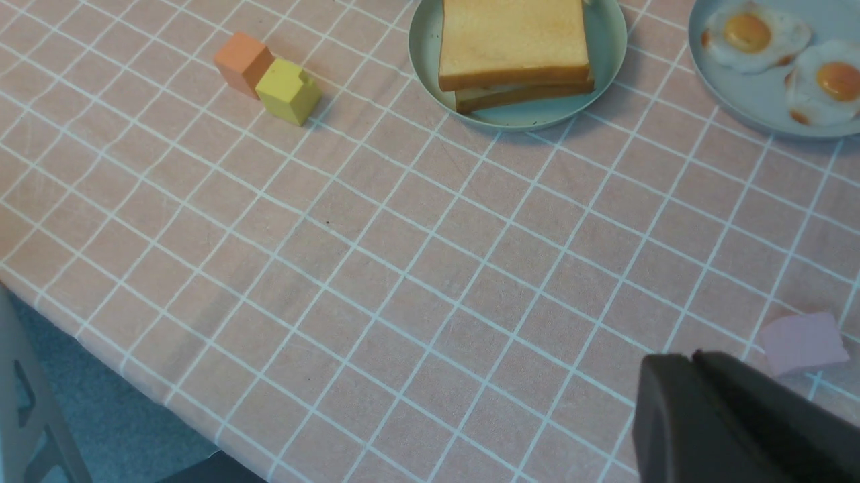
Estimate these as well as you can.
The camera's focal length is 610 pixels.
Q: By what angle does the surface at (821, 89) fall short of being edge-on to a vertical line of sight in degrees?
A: Approximately 85 degrees.
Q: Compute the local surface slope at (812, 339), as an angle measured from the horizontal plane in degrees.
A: Approximately 0 degrees.
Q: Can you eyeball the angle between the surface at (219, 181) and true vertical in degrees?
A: Approximately 90 degrees.
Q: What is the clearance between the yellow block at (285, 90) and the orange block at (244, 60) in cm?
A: Approximately 1.1 cm.
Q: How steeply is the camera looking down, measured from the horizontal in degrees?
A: Approximately 66 degrees.
